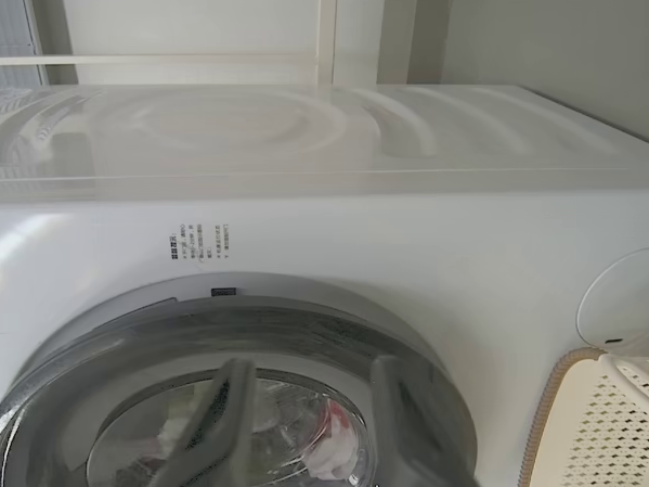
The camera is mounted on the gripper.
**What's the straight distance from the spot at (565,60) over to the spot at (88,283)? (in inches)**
Roughly 25.1 inches in a straight line.

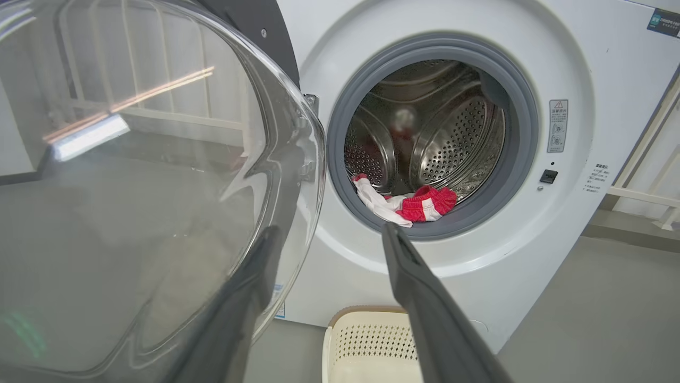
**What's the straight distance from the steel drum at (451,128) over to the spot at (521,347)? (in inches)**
Roughly 22.2 inches in a straight line.

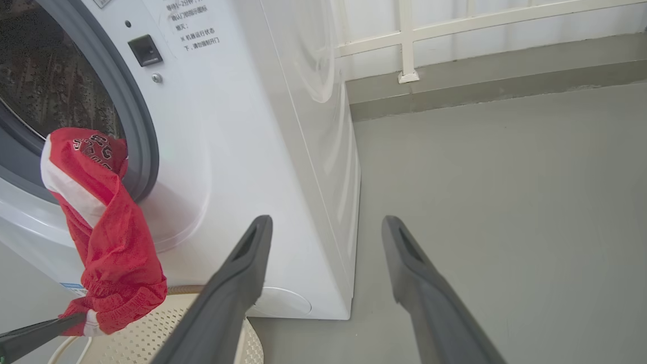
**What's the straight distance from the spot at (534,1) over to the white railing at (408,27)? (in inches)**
Roughly 14.7 inches in a straight line.

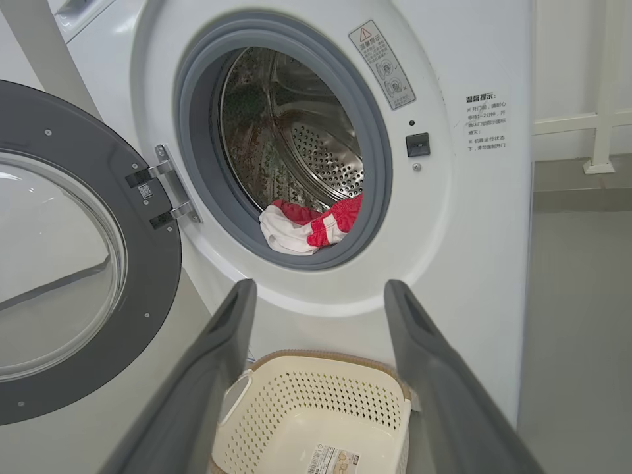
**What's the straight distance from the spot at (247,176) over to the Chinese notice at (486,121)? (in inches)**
Roughly 17.5 inches in a straight line.

